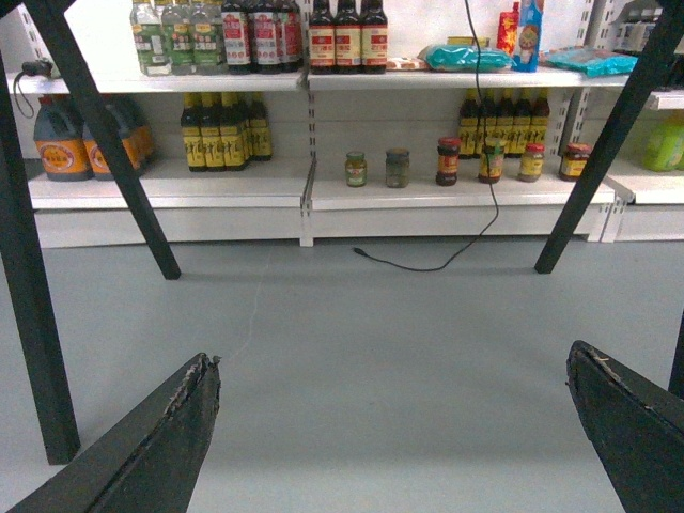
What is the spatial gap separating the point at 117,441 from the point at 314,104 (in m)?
1.539

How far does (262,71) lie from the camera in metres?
1.219

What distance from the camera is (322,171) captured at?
4.810 ft

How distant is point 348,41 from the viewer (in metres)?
1.124

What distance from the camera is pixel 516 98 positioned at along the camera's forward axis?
1489 mm

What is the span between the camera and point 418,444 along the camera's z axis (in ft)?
2.446

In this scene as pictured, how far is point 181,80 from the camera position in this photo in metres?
1.103

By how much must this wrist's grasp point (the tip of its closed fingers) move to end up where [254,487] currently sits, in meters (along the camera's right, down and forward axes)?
(-0.154, 0.337, 0.576)

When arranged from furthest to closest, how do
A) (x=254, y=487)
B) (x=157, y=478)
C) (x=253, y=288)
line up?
(x=253, y=288), (x=254, y=487), (x=157, y=478)

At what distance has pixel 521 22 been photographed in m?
1.148

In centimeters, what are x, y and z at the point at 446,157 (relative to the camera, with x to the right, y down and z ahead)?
(29.5, -31.2, 127.9)

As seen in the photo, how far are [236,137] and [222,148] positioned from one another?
0.058 metres

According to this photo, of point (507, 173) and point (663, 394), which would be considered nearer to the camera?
point (663, 394)

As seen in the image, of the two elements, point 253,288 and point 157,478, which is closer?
point 157,478

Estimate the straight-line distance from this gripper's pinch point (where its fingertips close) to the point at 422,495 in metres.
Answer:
0.671

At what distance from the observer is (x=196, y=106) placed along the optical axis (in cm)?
136.3

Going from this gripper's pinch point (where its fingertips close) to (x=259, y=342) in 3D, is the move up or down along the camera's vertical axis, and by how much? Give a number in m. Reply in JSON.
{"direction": "down", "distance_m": 0.160}

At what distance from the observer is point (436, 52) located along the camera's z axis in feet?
3.733

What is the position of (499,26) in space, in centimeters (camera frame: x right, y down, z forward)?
(48.5, -74.9, 135.2)

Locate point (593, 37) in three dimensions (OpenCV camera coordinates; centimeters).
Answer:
(82.5, -74.9, 141.9)

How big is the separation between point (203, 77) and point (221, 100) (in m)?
0.233

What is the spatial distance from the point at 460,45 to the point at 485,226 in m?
0.515

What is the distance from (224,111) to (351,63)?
0.457 m

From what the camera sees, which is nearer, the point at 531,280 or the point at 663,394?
the point at 663,394

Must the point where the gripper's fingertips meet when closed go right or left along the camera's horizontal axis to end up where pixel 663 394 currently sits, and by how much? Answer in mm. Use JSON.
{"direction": "right", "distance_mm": 50}

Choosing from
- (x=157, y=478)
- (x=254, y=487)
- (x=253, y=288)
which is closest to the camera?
(x=157, y=478)

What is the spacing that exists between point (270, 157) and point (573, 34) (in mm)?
1101
